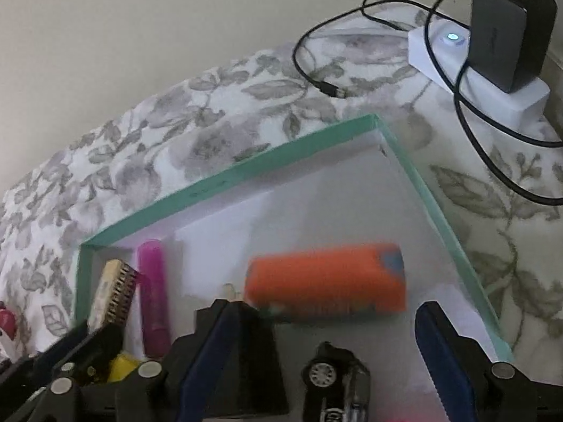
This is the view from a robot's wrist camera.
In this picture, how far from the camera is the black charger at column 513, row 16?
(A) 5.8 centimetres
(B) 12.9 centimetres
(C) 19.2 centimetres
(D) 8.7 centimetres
(B) 12.9 centimetres
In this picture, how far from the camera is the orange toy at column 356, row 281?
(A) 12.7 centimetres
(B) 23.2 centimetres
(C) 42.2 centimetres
(A) 12.7 centimetres
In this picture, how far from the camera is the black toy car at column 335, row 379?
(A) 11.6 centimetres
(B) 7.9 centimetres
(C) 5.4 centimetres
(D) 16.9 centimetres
(A) 11.6 centimetres
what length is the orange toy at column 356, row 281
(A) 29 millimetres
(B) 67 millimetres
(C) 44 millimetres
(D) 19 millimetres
(B) 67 millimetres
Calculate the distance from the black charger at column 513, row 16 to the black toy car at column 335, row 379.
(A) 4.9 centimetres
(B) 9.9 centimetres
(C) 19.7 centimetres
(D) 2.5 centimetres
(C) 19.7 centimetres
